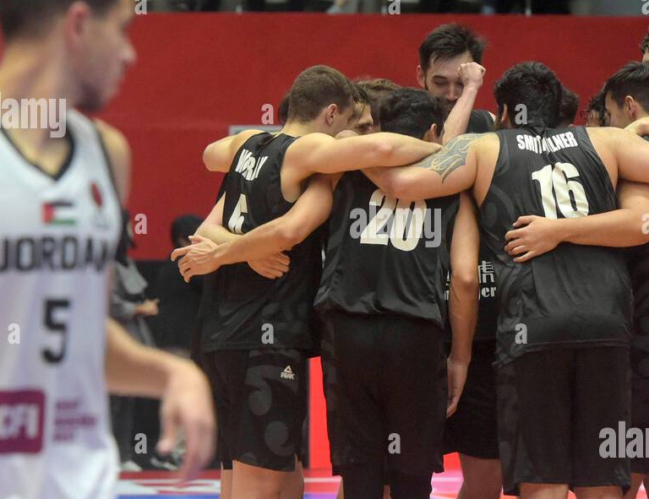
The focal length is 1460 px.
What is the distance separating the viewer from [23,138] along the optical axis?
8.99 feet

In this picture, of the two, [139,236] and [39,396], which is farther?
[139,236]

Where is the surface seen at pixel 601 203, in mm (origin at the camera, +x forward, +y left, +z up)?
(5489, -1044, 176)

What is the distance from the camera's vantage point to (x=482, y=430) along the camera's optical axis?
595 cm

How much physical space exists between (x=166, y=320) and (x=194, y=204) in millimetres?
3978

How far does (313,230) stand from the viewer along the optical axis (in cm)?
560

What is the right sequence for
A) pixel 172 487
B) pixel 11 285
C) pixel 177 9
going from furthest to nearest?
pixel 177 9 → pixel 172 487 → pixel 11 285

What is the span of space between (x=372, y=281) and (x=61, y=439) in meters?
2.83

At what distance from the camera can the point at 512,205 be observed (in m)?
5.53

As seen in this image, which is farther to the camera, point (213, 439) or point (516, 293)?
point (516, 293)

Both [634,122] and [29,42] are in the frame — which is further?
[634,122]

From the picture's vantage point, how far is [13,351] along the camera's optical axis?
2.70 meters

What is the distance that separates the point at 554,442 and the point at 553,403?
0.14 meters

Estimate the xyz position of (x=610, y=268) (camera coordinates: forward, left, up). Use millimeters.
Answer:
(5458, -1074, -73)

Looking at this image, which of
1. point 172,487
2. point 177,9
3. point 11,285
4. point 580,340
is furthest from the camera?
point 177,9

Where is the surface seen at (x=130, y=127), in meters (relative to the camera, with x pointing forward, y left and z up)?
(15.38, 2.02, 1.28)

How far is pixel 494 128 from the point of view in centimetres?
639

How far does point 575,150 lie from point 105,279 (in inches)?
121

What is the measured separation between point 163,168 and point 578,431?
10.6 metres

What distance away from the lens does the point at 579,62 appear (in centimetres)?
1556

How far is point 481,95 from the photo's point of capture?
15.5 m

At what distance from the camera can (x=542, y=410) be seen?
5290 millimetres

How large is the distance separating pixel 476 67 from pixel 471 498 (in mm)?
1781
